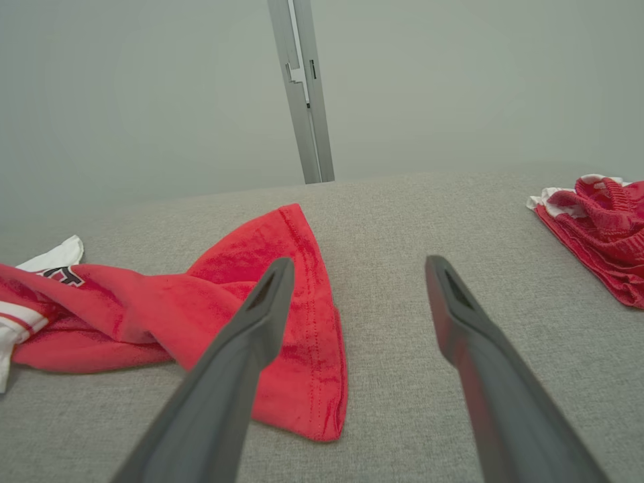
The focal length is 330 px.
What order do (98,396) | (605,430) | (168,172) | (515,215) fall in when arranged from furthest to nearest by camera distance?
(168,172) → (515,215) → (98,396) → (605,430)

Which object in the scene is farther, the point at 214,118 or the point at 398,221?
the point at 214,118

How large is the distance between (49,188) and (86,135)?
0.203 metres

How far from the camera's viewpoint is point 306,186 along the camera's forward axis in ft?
1.509

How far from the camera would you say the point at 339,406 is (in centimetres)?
18.7

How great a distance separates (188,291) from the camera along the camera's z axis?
24.1cm

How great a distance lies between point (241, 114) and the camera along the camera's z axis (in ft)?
2.099

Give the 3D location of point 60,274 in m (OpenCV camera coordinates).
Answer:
(-0.215, 0.027, 0.279)

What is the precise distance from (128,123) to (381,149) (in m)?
0.510

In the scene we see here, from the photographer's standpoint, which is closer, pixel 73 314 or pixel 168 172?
pixel 73 314

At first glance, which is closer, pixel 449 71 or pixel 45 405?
pixel 45 405

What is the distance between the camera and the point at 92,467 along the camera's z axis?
18.8 cm

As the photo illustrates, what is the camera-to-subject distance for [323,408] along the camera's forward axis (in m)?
0.185

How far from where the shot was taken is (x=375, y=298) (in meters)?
0.254

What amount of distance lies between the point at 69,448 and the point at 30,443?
3.0 cm

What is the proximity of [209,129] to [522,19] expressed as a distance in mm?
586

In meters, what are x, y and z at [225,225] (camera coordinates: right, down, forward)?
(-0.112, -0.018, 0.390)

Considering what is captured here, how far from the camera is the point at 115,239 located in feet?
1.324

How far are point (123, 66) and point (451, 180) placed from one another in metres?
0.616

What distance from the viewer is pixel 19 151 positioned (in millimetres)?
742

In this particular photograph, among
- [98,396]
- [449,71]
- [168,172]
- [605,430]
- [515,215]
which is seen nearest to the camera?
[605,430]

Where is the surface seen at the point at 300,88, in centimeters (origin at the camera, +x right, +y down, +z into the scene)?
(-3.9, -28.0, 60.1)

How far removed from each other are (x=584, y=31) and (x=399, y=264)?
0.546m
